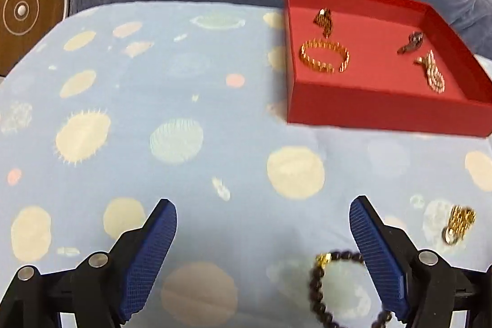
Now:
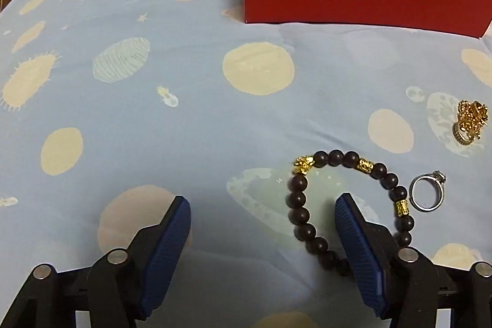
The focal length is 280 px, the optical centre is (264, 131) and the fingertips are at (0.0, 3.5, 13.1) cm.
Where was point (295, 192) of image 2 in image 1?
[314, 279]
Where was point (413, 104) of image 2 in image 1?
[413, 211]
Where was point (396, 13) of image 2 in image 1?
[414, 124]
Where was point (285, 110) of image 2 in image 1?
[314, 212]
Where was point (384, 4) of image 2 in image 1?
[405, 118]
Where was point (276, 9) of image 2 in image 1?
[314, 114]
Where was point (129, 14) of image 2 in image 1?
[181, 90]
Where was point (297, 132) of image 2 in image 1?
[321, 232]
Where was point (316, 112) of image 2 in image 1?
[337, 216]
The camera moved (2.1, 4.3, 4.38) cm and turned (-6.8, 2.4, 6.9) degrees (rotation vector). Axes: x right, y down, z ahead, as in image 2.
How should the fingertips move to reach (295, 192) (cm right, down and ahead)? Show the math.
Same point in image 1: (314, 279)
Lens distortion: too large to triangulate
Depth by eye ≈ 12.7 cm
Right of the camera = (x - centre x) · depth / focal length = (295 - 264) · 12.7 / 280 = 1.4 cm
Down from the camera = (y - centre y) · depth / focal length = (192 - 131) · 12.7 / 280 = 2.8 cm
From the fingertips = (right, down, depth) - fingertips = (1.4, 2.8, 12.7) - (0.0, 3.5, 13.1) = (1.4, -0.7, -0.4) cm
Is that point where the fingertips would close? yes
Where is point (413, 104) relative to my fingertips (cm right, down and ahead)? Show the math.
Same point in image 1: (413, 211)
Lens distortion: too large to triangulate
Depth by eye ≈ 16.0 cm
Right of the camera ≈ 9.5 cm
Down from the camera ≈ -1.7 cm
From the fingertips = (right, down, depth) - fingertips = (9.5, -1.7, 16.0) - (0.0, 3.5, 13.1) = (9.5, -5.2, 2.9) cm
Is that point where the fingertips would close? no
